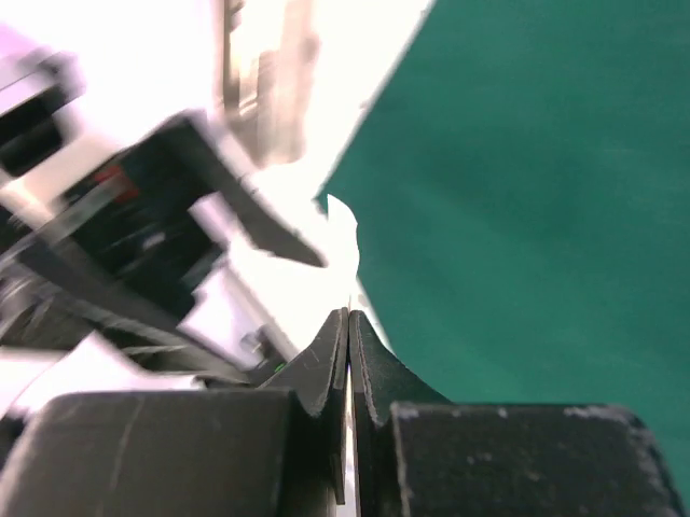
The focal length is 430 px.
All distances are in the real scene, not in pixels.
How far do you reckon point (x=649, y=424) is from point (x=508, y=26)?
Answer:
23 centimeters.
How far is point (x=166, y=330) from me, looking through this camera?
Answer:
21 centimeters.
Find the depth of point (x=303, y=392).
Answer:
8 centimeters.
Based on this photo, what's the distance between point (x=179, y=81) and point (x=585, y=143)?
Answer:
62 centimeters.
